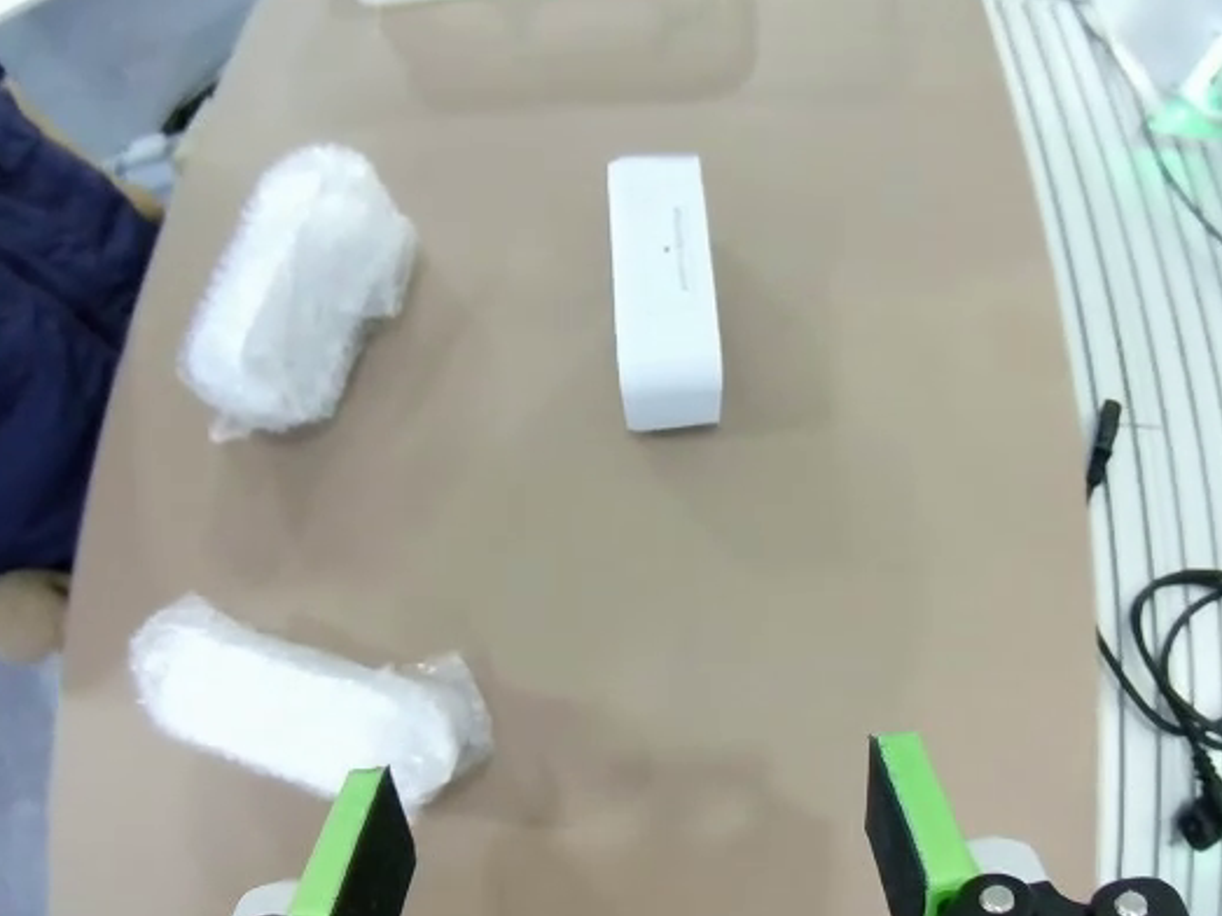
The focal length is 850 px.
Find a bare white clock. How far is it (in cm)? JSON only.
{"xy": [664, 288], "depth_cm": 38.4}
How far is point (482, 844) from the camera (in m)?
0.40
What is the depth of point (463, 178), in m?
0.50
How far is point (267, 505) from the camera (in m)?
0.46
